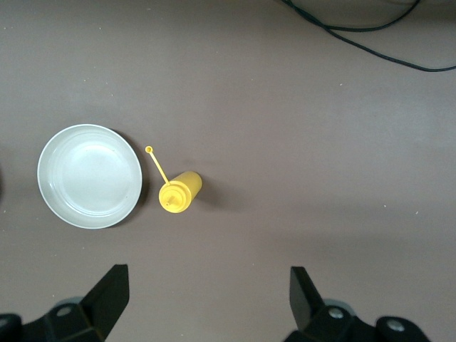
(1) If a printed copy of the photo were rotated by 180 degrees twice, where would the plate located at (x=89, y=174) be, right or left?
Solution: Left
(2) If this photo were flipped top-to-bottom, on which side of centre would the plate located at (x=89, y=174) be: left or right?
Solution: Left
